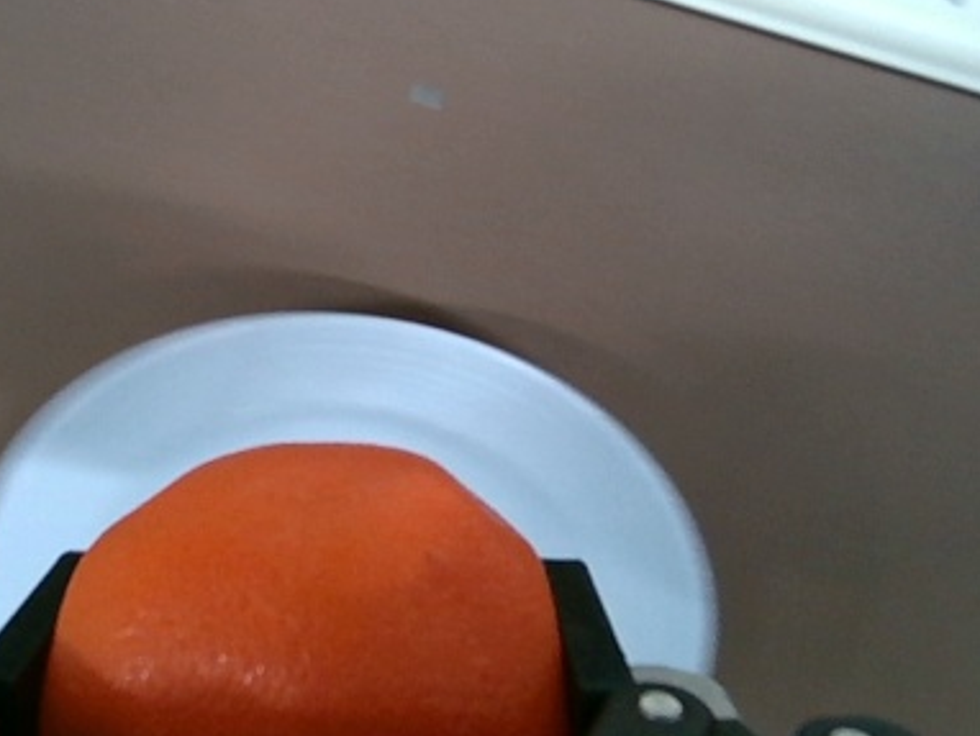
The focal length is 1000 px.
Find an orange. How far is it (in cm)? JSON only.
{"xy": [306, 662], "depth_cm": 11.4}
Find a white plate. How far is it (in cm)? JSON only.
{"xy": [214, 388], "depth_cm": 27.3}
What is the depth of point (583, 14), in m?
0.256
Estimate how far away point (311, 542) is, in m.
0.126
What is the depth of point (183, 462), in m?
0.289
